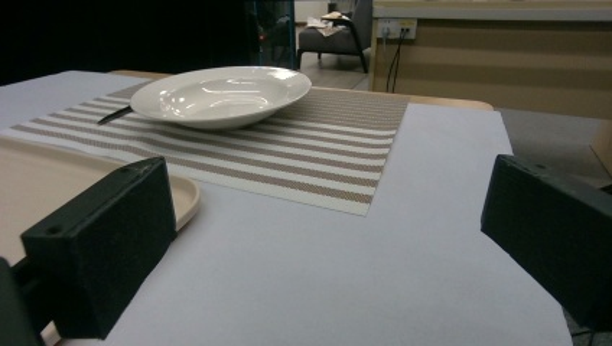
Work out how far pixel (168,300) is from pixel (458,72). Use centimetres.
Roughly 157.1 cm in a straight line.

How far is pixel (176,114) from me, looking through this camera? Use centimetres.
Depth: 38.8 cm.

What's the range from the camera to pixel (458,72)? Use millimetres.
I'd say 1431 mm.

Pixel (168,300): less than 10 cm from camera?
No.

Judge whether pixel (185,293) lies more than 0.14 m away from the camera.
Yes.

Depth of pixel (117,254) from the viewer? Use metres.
Somewhere near 0.064 m.

